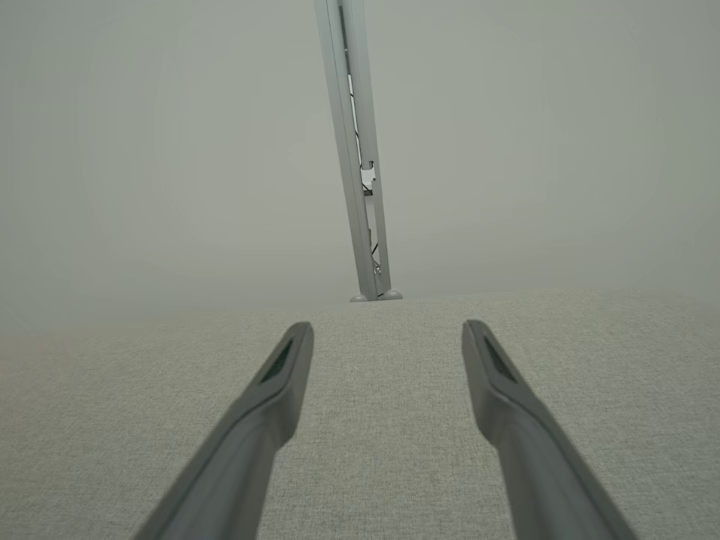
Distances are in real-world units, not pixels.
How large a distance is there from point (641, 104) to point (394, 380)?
24.34 inches

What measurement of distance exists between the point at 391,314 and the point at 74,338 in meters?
0.41

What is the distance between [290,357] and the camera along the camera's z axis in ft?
0.32

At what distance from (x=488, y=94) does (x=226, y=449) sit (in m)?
0.66

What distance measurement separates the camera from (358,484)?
0.745ft

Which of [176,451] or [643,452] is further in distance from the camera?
[176,451]

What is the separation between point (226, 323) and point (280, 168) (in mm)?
330

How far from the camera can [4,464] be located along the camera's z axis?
0.28m

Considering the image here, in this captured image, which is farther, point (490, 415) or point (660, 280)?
point (660, 280)

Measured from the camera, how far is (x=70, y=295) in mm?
826

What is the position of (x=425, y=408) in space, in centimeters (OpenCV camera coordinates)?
(4.9, 10.4, 27.7)

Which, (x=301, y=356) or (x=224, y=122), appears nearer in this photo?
(x=301, y=356)

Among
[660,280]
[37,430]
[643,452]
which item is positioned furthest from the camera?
[660,280]

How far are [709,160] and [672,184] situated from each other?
6.8cm

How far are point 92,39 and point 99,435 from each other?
0.65 metres

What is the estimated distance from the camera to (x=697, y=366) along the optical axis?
28.3 cm

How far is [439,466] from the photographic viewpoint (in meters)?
0.23

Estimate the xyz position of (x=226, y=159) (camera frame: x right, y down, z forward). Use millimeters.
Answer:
(-241, -199, 681)

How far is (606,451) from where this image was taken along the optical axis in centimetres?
22.2

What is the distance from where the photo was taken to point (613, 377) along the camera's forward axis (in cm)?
28.4

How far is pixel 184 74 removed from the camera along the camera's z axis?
0.63 metres

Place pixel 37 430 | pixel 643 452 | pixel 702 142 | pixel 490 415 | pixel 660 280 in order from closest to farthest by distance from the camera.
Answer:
pixel 490 415, pixel 643 452, pixel 37 430, pixel 702 142, pixel 660 280

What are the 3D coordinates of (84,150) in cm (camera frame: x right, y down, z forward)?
(-50.7, -22.0, 69.7)
